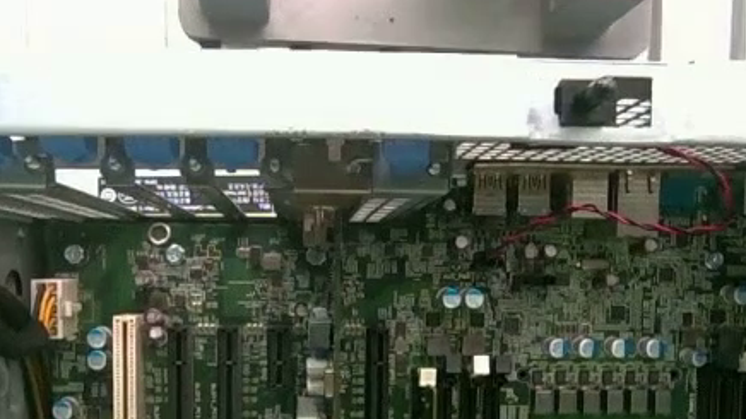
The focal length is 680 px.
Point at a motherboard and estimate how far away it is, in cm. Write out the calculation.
Pixel: (425, 363)
Edges: (53, 388), (696, 410)
Size in the image = √((696 − 53)² + (410 − 388)²) = 643 px
True size ≈ 27.4 cm
Depth = focal length × true size / size in the image = 680 × 27.4 / 643 = 29.0 cm
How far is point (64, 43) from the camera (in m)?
0.30
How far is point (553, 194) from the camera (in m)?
0.27
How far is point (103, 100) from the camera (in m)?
0.13
